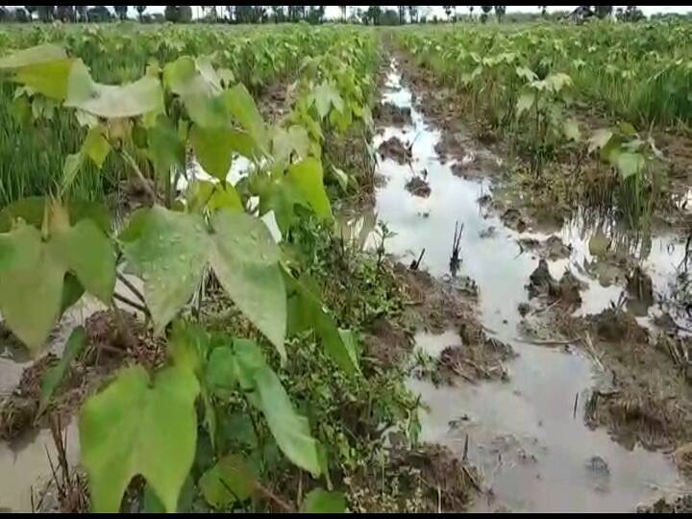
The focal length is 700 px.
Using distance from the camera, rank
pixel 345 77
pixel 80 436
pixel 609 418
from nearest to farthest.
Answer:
pixel 80 436 < pixel 609 418 < pixel 345 77

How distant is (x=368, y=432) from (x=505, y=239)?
181 centimetres

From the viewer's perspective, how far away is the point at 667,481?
5.45ft

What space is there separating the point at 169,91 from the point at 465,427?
1.19 m

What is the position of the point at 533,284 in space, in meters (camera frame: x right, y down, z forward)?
(0.74, 0.10, 2.73)

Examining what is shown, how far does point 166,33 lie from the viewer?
468 inches

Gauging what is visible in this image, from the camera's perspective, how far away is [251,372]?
44.0 inches

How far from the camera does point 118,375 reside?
33.9 inches

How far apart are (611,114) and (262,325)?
610 cm

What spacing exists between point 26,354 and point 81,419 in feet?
4.88

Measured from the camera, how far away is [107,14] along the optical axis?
147ft

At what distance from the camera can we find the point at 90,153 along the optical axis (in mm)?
1222

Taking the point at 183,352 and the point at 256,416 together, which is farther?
the point at 256,416

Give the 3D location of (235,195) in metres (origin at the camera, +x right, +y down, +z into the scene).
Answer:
(-0.21, -0.12, 1.31)

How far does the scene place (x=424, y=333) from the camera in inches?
94.7

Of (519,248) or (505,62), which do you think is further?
(505,62)

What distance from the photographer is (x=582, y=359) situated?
7.29ft

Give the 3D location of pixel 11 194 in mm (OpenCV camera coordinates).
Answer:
(-1451, -281, 3012)

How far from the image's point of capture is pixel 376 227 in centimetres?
358

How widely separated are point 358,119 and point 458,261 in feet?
7.25

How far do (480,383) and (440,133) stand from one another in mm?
4422

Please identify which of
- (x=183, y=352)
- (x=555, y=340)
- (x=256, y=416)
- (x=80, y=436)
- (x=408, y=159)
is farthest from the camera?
(x=408, y=159)

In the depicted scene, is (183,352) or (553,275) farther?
(553,275)
